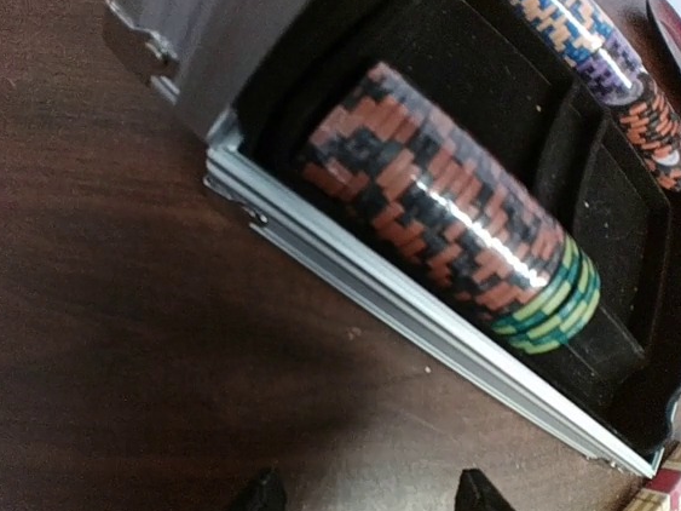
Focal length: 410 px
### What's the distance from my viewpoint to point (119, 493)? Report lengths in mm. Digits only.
90

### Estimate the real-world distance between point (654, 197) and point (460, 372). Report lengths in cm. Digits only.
16.5

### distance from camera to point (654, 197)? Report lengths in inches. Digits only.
7.2

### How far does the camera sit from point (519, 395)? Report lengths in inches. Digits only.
4.5

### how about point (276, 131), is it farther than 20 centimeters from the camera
No

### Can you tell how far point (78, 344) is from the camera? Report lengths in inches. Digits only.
3.7

